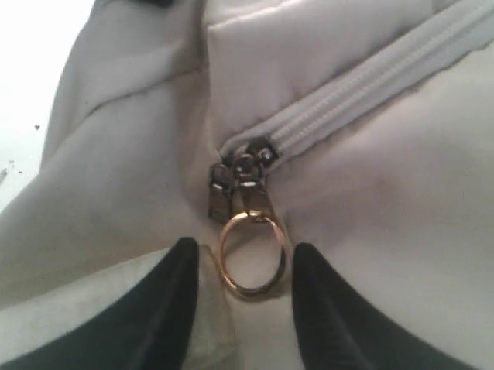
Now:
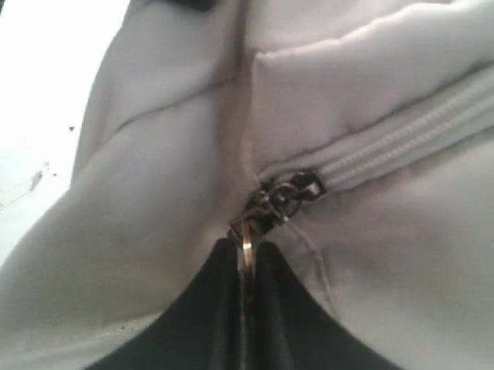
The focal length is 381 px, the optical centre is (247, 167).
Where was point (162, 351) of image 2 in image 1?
on the gripper
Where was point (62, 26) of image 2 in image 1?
[23, 26]
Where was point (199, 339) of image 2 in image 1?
on the gripper
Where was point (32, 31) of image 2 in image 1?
out of view
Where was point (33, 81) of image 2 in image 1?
out of view
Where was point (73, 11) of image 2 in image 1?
[35, 12]
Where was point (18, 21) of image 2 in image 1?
out of view
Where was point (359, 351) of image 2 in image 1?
on the gripper
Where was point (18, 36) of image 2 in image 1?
out of view
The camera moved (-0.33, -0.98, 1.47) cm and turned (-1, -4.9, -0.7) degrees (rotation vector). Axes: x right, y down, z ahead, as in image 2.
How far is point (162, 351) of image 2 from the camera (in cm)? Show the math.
Same point in image 1: it moves with the camera, so can't triangulate
Depth: about 6.3 cm
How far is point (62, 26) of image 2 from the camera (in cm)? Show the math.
Same point in image 1: (23, 26)
Lens distortion: small
Corrected for the turn = (23, 26) rotated by (1, 4.9, 0.7) degrees = (65, 22)
Parallax in y = 22 - 26 = -4 px, too small to triangulate
Depth: about 36.4 cm
